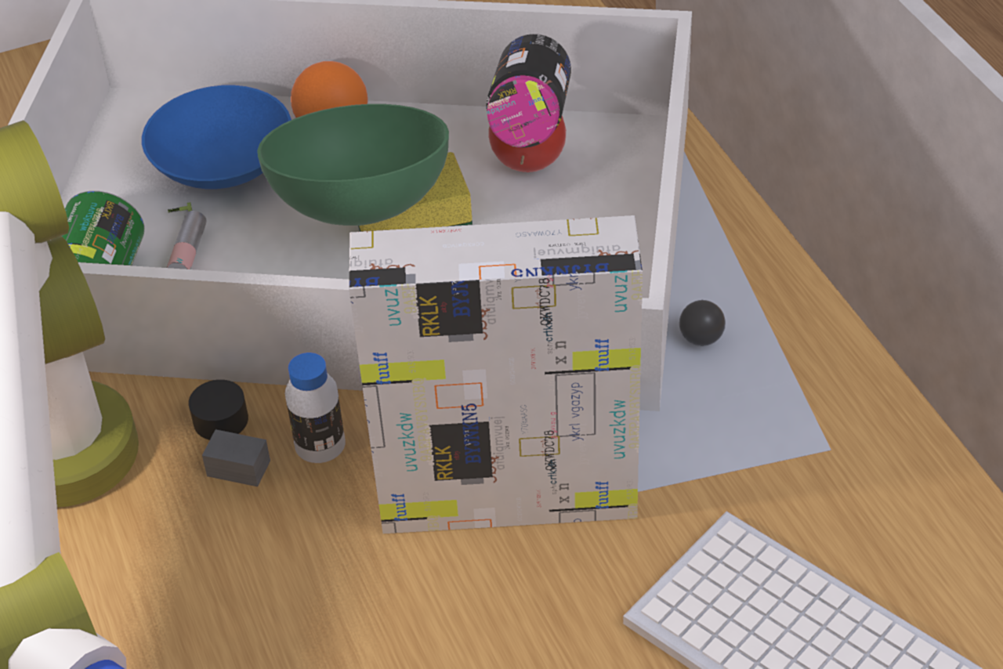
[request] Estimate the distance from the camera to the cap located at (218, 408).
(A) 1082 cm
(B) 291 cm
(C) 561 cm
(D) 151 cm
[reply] D
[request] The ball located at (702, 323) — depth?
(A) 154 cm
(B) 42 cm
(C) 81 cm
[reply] A
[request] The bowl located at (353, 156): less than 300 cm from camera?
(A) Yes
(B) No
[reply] A
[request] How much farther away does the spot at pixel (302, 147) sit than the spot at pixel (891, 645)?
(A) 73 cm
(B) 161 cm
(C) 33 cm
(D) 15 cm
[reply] C
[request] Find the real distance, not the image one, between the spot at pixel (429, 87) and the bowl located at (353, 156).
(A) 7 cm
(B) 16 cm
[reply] B
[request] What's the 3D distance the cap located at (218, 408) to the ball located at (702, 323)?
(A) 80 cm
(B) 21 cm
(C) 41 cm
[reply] C
